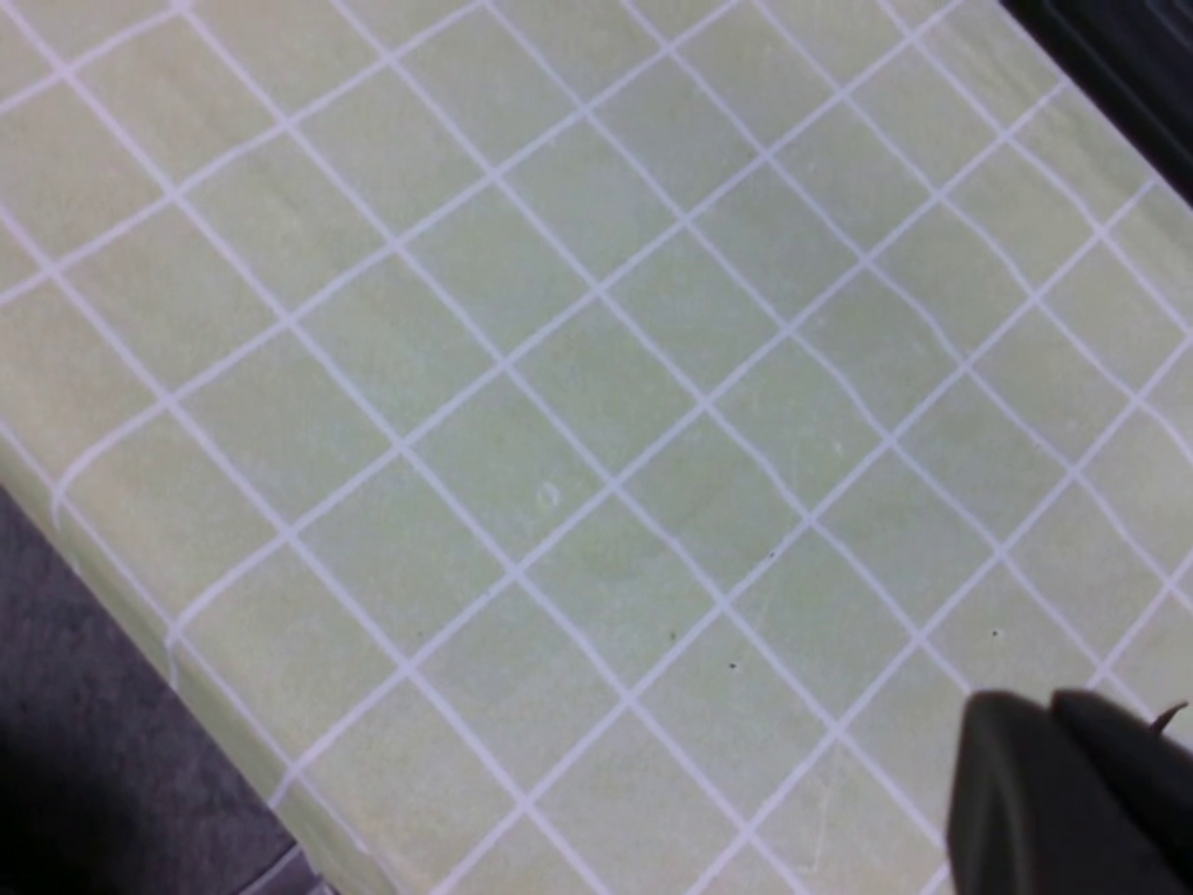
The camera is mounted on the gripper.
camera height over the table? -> 0.304 m
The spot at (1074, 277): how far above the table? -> 0.000 m
